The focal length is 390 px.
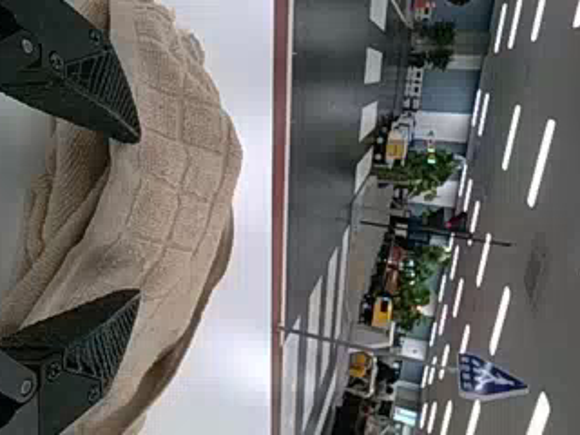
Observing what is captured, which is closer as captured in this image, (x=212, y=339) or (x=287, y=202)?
(x=212, y=339)

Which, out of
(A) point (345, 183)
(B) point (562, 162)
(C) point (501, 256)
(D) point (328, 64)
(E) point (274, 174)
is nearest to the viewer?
(E) point (274, 174)

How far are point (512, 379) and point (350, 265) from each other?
4322 mm

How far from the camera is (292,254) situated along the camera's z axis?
3821mm

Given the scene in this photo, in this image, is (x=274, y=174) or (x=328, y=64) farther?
(x=328, y=64)

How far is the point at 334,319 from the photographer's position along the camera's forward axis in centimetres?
646.4

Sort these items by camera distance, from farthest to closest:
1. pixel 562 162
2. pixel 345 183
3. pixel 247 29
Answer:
pixel 345 183
pixel 562 162
pixel 247 29

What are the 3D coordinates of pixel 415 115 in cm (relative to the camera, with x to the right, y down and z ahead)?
(458.9, -374.2, 1433.8)

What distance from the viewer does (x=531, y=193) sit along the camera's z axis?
574.7 cm

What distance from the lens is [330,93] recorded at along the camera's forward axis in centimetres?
432.5

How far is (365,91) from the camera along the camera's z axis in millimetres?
6439

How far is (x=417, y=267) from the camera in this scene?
12.77m

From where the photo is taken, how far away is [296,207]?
12.252 feet

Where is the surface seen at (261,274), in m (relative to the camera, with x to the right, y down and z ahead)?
(-0.045, 0.090, 0.621)

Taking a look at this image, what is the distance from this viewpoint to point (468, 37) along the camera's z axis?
12.73 metres

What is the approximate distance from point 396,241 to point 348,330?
600.6 centimetres

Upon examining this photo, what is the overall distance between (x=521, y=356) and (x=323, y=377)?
283.9 cm

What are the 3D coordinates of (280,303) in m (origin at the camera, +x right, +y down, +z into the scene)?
(-0.093, 0.794, 3.627)

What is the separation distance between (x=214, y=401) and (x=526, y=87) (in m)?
8.33

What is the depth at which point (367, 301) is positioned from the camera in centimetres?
950.3

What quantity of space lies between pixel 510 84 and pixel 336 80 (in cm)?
605.4

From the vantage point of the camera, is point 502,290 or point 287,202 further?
point 502,290

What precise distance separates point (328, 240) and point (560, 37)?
4.50 metres
